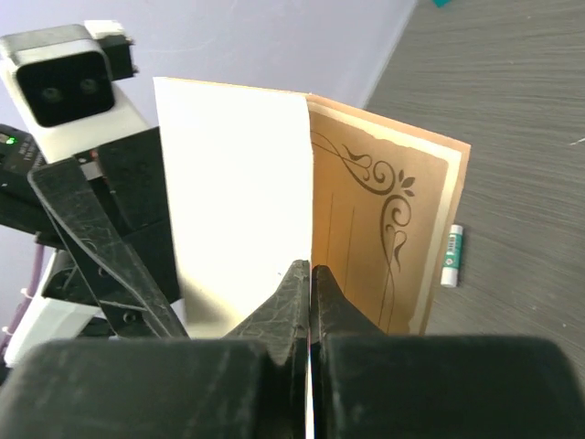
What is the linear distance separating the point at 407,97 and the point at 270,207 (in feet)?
2.08

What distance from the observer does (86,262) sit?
0.21m

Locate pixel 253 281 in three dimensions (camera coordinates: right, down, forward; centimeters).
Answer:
(-1.6, 2.5, 16.4)

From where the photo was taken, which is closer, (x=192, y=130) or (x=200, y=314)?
(x=192, y=130)

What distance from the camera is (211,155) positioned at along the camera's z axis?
152 mm

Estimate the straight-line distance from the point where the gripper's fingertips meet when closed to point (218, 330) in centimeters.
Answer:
6.8

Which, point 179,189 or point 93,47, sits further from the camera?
point 93,47

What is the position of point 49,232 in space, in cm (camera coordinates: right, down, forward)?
(-17.6, 1.0, 29.8)

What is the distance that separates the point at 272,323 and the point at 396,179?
6.5 cm

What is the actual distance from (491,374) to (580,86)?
56.7 cm

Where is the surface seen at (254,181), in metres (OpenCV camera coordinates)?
(-0.013, -0.014, 0.144)

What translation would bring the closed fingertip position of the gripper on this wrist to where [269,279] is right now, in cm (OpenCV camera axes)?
(-1.6, 0.4, 0.9)

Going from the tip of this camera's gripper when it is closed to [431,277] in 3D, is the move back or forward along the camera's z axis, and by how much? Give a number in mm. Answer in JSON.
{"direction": "back", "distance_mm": 21}

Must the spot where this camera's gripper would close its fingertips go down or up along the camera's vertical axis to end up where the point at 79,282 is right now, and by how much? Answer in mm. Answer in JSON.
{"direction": "down", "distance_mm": 32}

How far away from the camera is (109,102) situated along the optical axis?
0.747ft

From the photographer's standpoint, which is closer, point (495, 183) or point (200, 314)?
point (200, 314)

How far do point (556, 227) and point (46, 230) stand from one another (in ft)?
1.62

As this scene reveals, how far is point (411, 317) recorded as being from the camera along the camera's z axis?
136 mm

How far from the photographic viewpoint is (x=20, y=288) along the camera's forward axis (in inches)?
27.60

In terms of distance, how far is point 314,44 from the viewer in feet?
2.58

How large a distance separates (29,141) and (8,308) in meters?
0.57

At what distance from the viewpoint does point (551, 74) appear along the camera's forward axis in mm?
491

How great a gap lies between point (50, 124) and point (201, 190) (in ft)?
0.37

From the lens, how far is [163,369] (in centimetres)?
3.3

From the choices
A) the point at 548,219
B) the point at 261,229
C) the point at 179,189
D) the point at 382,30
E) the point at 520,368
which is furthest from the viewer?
the point at 382,30

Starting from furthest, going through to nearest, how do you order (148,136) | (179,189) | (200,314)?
(148,136), (200,314), (179,189)

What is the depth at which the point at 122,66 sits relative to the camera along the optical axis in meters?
0.22
